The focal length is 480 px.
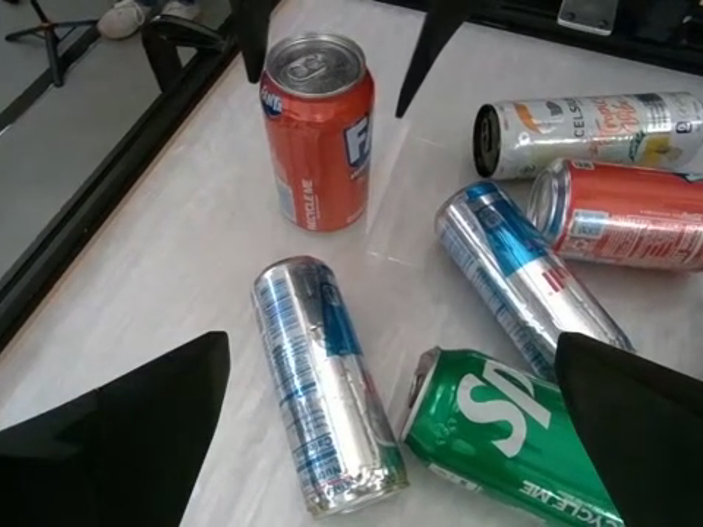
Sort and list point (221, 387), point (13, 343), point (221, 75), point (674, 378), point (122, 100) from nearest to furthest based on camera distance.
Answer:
point (674, 378) < point (221, 387) < point (13, 343) < point (221, 75) < point (122, 100)

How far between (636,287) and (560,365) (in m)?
0.266

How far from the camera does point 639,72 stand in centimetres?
44.1

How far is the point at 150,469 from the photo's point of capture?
7.2 cm

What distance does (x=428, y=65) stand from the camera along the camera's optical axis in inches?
9.37

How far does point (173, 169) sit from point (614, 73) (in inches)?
15.86

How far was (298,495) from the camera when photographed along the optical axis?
0.826 feet

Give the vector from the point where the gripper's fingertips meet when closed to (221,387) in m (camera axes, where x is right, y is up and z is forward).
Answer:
(-0.037, -0.007, -0.008)

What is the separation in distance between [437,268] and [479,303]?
3.7 cm

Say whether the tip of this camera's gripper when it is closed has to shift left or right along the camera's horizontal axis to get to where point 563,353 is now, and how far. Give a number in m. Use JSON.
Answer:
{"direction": "right", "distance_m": 0.037}

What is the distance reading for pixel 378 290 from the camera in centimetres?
31.8

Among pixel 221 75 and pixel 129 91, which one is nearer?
pixel 221 75

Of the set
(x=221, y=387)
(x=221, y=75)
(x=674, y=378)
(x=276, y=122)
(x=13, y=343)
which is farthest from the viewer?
(x=221, y=75)

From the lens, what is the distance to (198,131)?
39.3cm

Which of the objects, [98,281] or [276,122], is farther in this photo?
[98,281]

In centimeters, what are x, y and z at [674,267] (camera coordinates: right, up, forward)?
(20.6, -0.2, 30.2)

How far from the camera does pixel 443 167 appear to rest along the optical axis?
377 millimetres

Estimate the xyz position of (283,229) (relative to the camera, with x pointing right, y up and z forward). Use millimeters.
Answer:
(-50, 25, 344)

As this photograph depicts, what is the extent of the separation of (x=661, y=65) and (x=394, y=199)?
303 mm

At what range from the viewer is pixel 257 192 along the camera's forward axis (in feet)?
1.187

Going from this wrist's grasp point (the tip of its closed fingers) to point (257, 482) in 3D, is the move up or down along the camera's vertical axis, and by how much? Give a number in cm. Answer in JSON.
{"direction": "down", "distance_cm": 9.8}

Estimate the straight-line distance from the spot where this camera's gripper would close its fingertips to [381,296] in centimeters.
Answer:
20.7

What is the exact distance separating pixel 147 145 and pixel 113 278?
0.116 metres

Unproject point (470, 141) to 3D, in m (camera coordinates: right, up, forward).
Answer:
(0.098, 0.101, 0.393)

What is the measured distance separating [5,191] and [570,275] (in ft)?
5.309

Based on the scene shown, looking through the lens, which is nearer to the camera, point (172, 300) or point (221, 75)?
point (172, 300)

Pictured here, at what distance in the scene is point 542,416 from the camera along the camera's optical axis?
21.5 centimetres
